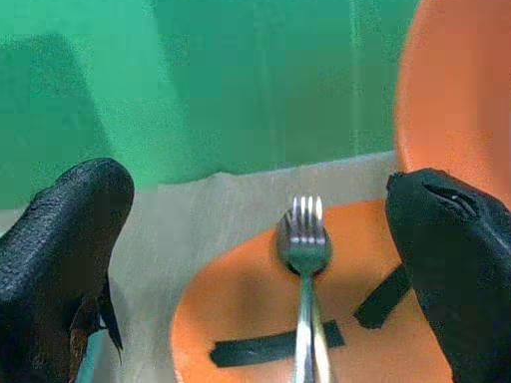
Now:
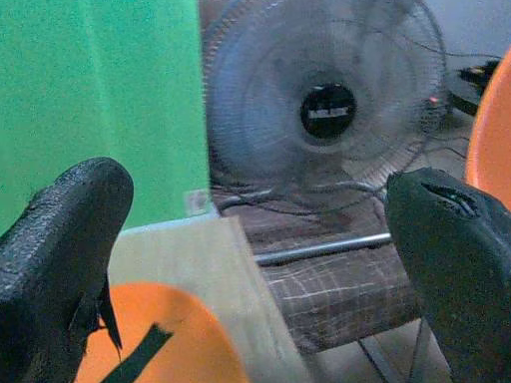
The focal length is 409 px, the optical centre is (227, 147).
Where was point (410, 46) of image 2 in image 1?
out of view
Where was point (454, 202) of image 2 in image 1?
on the gripper
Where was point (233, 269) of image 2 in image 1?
hidden
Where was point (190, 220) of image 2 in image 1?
hidden
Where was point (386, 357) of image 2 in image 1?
out of view
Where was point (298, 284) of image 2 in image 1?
hidden
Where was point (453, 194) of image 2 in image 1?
on the gripper
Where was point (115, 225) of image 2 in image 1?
on the gripper
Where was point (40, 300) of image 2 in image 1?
on the gripper
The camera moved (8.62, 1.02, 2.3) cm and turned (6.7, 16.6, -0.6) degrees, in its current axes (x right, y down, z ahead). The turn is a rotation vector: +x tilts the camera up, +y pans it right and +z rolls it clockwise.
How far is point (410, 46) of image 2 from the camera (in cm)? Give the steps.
In image 1: out of view, so can't triangulate
Depth by eye: about 69.1 cm
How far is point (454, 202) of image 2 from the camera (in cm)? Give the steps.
In image 1: it moves with the camera, so can't triangulate
Depth by eye: about 7.7 cm
